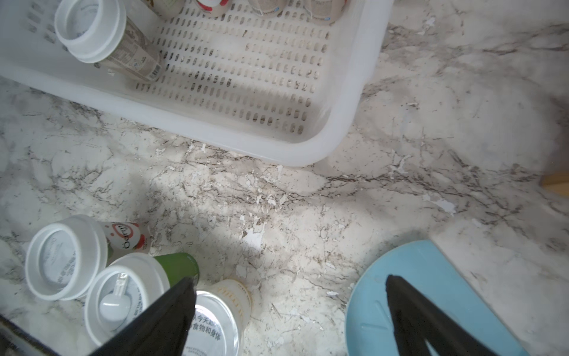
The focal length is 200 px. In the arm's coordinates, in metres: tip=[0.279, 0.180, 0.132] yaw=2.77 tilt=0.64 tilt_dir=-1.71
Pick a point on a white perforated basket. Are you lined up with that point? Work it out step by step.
White perforated basket: pixel (257, 88)
Where the gripper would land if it went straight down: (306, 245)
Offset right in the image ≈ -0.058 m
Offset up in the image ≈ 0.173 m
Image right, in the arm's axes = (cos(yaw), sin(yaw)) = (cos(2.77), sin(2.77)) = (-0.932, 0.363)
Image up, in the arm's axes = (-sin(yaw), cos(yaw)) = (-0.363, -0.932)
Move = offset right · image right + offset up · image up = -0.058 · (-0.932, 0.363) + 0.173 · (-0.363, -0.932) = (-0.009, -0.182) m
Target = tip + move = (0.279, 0.180) + (-0.009, -0.182) = (0.270, -0.002) m
Distance to move = √((-0.009)² + (-0.182)²) = 0.182 m
Lined up (within 0.02 m)? 0.182 ≥ 0.02, so no
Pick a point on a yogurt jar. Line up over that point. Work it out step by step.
Yogurt jar: pixel (72, 249)
Where the gripper would land if it went straight down: (306, 245)
Offset right in the image ≈ -0.212 m
Offset up in the image ≈ 0.000 m
Image right, in the arm's axes = (cos(yaw), sin(yaw)) = (cos(2.77), sin(2.77)) = (-0.932, 0.363)
Image up, in the arm's axes = (-sin(yaw), cos(yaw)) = (-0.363, -0.932)
Move = offset right · image right + offset up · image up = -0.212 · (-0.932, 0.363) + 0.000 · (-0.363, -0.932) = (0.198, -0.077) m
Target = tip + move = (0.279, 0.180) + (0.198, -0.077) = (0.477, 0.103) m
Distance to move = √(0.198² + (-0.077)²) = 0.212 m
Lined up to begin with (within 0.02 m)? 0.212 ≥ 0.02, so no
